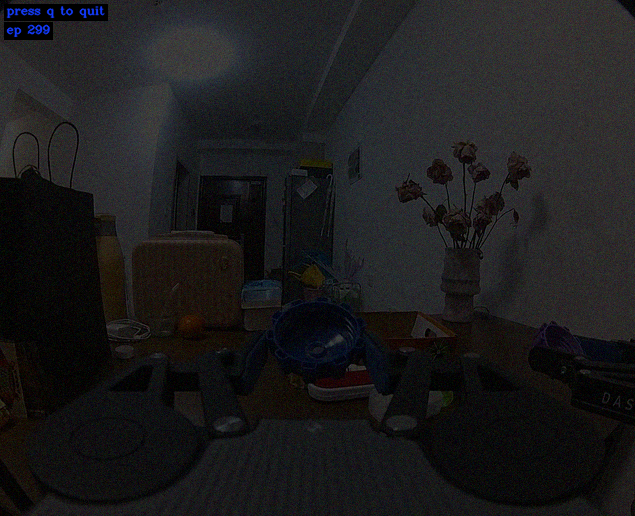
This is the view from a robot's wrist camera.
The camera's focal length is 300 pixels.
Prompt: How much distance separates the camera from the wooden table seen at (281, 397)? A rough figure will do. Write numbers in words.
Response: Forty-two centimetres.

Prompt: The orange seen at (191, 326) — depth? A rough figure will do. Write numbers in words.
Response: Sixty-four centimetres.

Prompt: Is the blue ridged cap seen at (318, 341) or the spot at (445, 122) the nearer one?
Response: The blue ridged cap seen at (318, 341).

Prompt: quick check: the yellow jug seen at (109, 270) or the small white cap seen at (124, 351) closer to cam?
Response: The small white cap.

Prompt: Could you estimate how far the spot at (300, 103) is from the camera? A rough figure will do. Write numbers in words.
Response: Three hundred twenty-seven centimetres.

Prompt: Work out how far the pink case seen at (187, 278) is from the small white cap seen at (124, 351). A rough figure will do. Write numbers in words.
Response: Twenty-seven centimetres.

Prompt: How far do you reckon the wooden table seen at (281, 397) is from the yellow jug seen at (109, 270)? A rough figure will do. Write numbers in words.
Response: Sixty centimetres.

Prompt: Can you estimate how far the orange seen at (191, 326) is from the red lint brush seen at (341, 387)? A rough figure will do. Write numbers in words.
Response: Forty-one centimetres.

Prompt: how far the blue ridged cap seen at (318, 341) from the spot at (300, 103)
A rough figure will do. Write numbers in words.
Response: Three hundred seventy-two centimetres.

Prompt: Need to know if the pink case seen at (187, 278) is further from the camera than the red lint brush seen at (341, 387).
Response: Yes.

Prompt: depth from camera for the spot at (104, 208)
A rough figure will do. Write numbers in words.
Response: Two hundred forty-five centimetres.

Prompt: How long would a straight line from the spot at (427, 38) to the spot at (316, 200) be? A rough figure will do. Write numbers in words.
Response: Two hundred thirty-one centimetres.

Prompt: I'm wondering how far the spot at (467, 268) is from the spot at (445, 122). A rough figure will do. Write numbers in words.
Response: Eighty-two centimetres.

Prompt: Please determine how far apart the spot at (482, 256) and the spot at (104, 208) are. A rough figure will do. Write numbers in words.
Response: Three hundred twenty-one centimetres.

